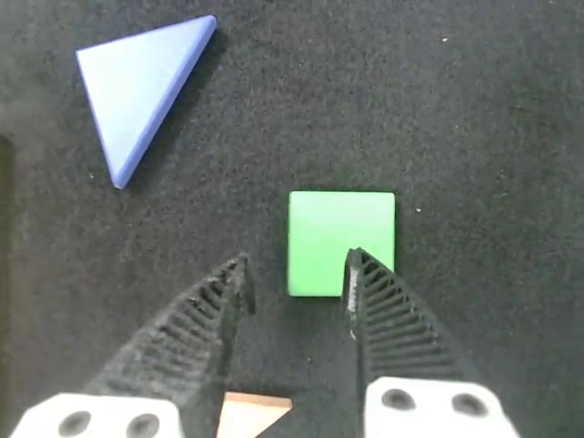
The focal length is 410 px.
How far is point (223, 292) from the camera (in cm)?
10.5
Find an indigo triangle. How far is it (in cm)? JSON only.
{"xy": [137, 83], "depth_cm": 14.1}
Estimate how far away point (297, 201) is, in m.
0.14
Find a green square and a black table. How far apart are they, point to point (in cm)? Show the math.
Green square: pixel (341, 238), depth ≈ 14.0 cm
Black table: pixel (474, 90), depth ≈ 15.0 cm
Offset in the image plane ≈ 7.2 cm
Depth offset = 15.0 - 14.0 = 1.0 cm
Straight-line distance = √(offset in the image plane² + depth offset²) = √(7.2² + 1.0²) = 7.3 cm
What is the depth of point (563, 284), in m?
0.15
